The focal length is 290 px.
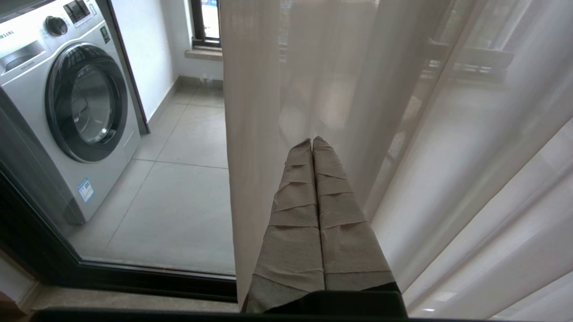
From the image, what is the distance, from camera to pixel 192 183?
4.980 ft

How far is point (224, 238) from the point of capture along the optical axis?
130.7 centimetres

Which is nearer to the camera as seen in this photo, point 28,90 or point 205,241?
point 28,90

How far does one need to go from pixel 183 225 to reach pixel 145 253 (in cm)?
19.0

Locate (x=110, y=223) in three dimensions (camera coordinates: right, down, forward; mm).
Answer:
(-819, 268, 1310)

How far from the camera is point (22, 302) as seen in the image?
100.4 cm

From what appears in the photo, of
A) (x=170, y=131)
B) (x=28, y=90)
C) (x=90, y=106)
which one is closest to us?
(x=28, y=90)

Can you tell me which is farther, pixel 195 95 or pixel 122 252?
pixel 195 95

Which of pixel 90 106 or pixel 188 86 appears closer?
pixel 90 106

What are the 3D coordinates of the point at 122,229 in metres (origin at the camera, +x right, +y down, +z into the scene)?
(-0.751, 0.291, 1.294)

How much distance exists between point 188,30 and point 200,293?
1.64 m

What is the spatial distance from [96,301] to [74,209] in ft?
1.25

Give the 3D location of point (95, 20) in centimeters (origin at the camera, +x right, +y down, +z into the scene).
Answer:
(-79.4, -58.9, 116.4)

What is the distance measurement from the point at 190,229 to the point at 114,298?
379 mm

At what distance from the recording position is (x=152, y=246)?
4.101ft

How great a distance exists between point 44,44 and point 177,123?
35.74 inches

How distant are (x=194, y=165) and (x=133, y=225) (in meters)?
0.44

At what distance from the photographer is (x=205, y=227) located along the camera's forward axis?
1338mm

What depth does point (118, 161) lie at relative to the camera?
4.703ft

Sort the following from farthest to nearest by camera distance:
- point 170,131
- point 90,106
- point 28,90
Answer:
point 170,131, point 90,106, point 28,90

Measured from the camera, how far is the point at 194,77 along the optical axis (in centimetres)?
215.0

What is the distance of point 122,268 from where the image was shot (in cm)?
109.3

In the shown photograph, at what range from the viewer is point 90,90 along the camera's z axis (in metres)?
1.17
